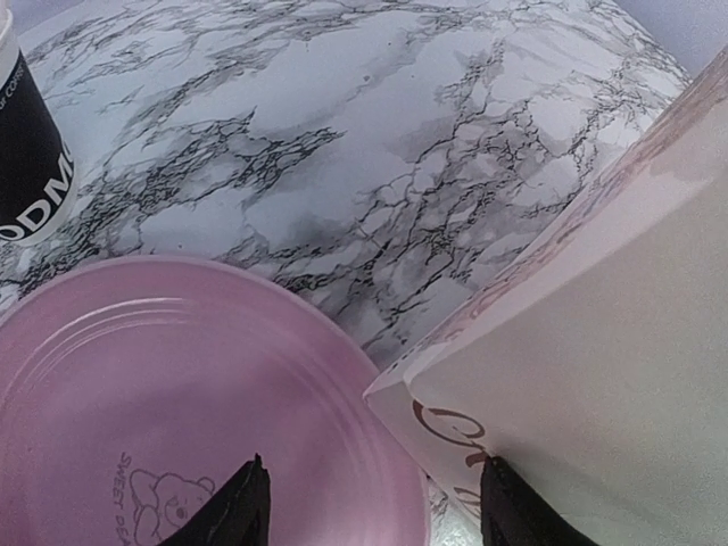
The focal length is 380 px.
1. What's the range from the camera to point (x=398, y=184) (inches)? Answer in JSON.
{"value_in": 8.1}
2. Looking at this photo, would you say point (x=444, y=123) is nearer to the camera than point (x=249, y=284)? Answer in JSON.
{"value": false}
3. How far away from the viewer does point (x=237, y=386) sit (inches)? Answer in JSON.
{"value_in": 6.0}
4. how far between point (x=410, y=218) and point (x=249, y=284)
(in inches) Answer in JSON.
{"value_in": 3.5}
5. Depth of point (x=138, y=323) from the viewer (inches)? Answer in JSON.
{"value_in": 5.9}
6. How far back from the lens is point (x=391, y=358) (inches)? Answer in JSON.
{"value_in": 6.8}
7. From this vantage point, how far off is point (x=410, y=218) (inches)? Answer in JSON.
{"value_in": 7.8}
